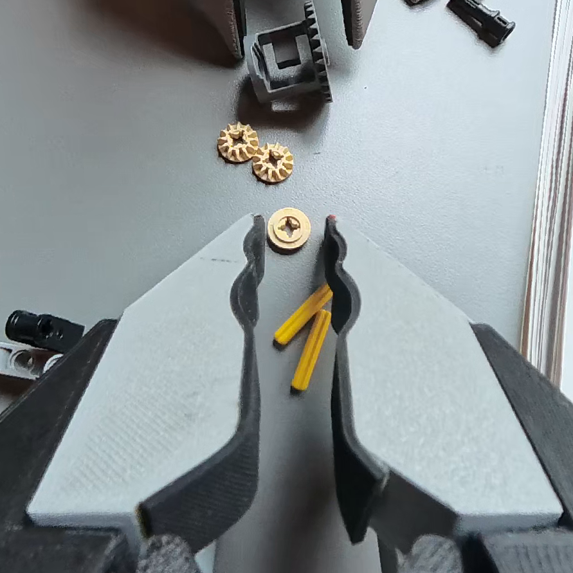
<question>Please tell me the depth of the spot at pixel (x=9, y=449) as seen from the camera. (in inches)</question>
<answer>About 2.9in from the camera.</answer>
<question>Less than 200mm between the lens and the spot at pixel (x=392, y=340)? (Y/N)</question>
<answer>Y</answer>
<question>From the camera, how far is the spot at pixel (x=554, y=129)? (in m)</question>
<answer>Somewhere near 0.165m.</answer>
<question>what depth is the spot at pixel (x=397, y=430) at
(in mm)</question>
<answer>It's roughly 75mm from the lens.</answer>
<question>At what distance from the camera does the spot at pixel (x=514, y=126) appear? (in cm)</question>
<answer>Its depth is about 16.6cm.</answer>
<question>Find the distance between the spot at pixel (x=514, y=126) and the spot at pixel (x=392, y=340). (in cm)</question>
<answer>It comes to 11.2cm.</answer>
